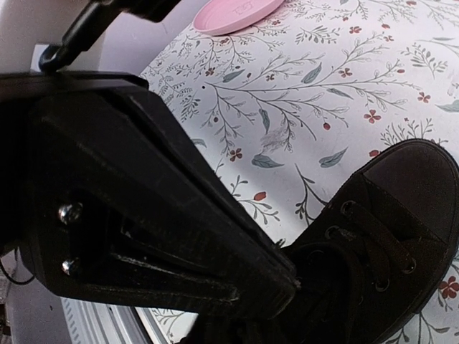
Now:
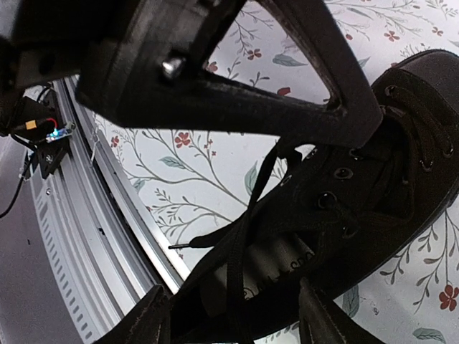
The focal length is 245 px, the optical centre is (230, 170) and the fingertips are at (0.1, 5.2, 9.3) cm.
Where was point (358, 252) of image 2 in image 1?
out of view
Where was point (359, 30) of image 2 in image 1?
[338, 115]
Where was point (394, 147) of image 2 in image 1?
[335, 278]
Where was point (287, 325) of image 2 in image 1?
out of view
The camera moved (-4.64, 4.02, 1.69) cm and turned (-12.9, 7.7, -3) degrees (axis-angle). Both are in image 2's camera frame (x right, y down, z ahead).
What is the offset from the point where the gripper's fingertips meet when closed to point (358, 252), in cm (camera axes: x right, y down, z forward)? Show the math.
Same point in image 1: out of view, so can't triangulate
Estimated depth ~ 10.6 cm
Right of the camera ~ 6.4 cm
Down from the camera ~ 4.1 cm
From the fingertips = (right, down, depth) - fingertips = (6.4, 4.1, 10.6) - (0.1, 5.2, 9.3) = (6.3, -1.1, 1.3) cm
Between the fingers? no
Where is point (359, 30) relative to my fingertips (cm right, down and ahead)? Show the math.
Same point in image 1: (338, 115)
Lens distortion: too large to triangulate
Estimated depth ~ 17.8 cm
Right of the camera ~ 11.9 cm
Down from the camera ~ -12.9 cm
From the fingertips = (right, down, depth) - fingertips = (11.9, -12.9, 17.8) - (0.1, 5.2, 9.3) = (11.8, -18.1, 8.5) cm
Between the fingers? no
